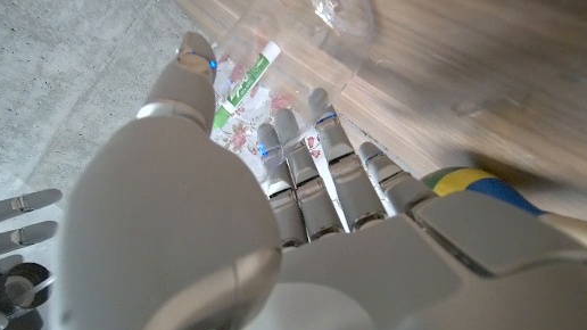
Query: Between the spot at pixel (x=372, y=96) and the spot at pixel (x=510, y=186), what's closest to the camera?
Result: spot at pixel (x=510, y=186)
Query: If I'm looking through this camera, how far away is the spot at pixel (x=330, y=146) in mm? Roughly is fine. Leave out the unit.
Result: 142
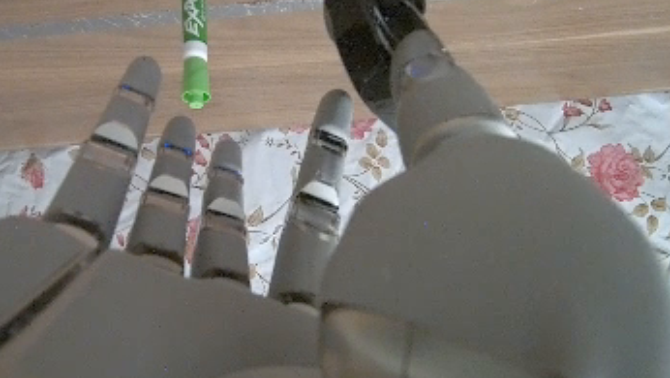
Query: Between the green marker located at (x=192, y=22) and the spot at pixel (x=667, y=107), what's closest to the camera?
Result: green marker located at (x=192, y=22)
Query: If I'm looking through this camera, how far away is the spot at pixel (x=72, y=49) in mm? Roughly is fine. Leave out the unit.
Result: 376
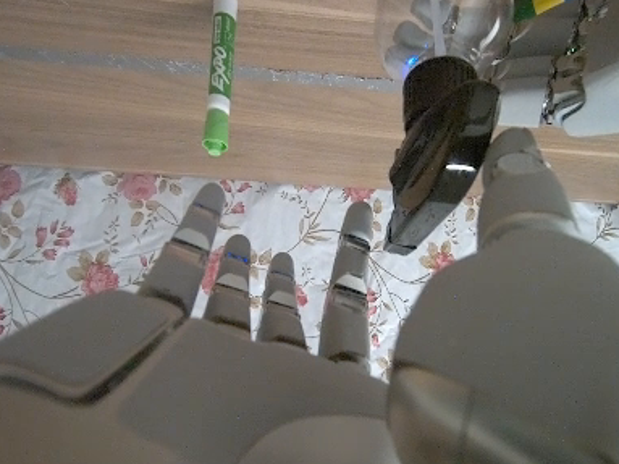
Query: Between the spot at pixel (x=526, y=5) and the spot at pixel (x=149, y=39), what's closest to the camera?
Result: spot at pixel (x=526, y=5)
Query: If I'm looking through this camera, how far away is the marker located at (x=218, y=71) in mm? Roughly is fine. Leave out the unit.
Result: 275
